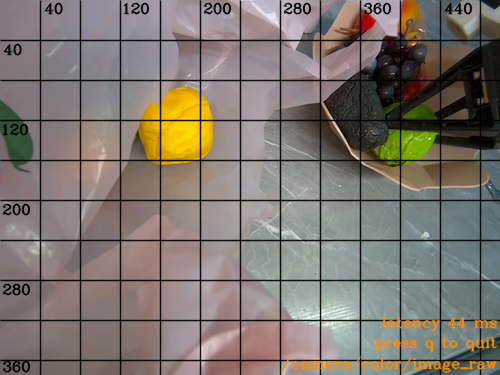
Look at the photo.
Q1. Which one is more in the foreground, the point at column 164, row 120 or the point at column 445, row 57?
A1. the point at column 164, row 120

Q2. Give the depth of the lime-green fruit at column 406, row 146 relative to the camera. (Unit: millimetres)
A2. about 244 millimetres

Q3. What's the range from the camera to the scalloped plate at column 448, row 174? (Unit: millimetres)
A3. about 273 millimetres

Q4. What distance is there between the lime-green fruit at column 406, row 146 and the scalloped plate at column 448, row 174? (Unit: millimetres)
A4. about 80 millimetres

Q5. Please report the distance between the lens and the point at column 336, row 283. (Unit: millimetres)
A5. about 250 millimetres

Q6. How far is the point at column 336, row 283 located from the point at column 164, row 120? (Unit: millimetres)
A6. about 248 millimetres

